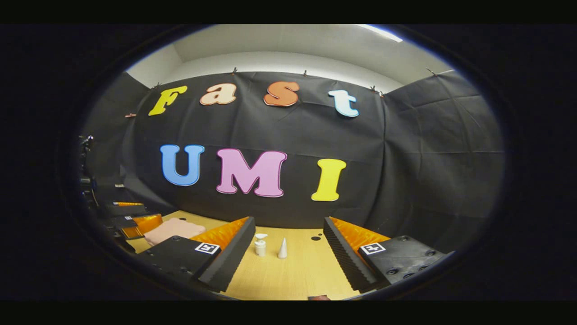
depth of the point at column 349, row 184
Report lengths in m.
Answer: roughly 0.720 m
The point at column 304, row 95: more than 0.38 m from the lens or not? Reply YES or NO.
Answer: YES
Relative to the point at column 245, row 126, how far back does the point at column 315, row 191 sit? Report lengths in m.
Answer: roughly 0.101 m
